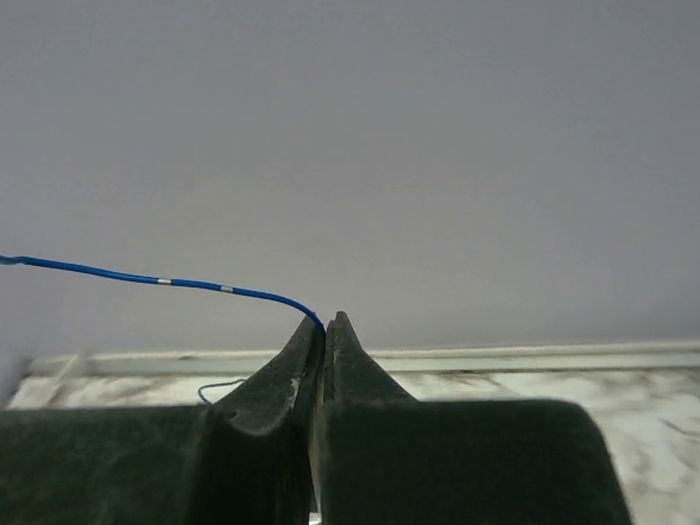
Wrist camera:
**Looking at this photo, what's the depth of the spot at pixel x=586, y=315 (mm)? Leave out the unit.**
495

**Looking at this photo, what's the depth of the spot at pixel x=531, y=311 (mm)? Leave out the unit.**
502

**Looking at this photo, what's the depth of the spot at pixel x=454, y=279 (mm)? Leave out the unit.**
474

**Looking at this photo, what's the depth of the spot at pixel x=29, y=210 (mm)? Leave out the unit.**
469

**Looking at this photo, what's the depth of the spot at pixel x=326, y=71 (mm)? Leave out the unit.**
305

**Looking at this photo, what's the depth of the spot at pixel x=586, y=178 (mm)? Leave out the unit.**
349

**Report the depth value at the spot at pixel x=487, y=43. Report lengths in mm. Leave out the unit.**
277

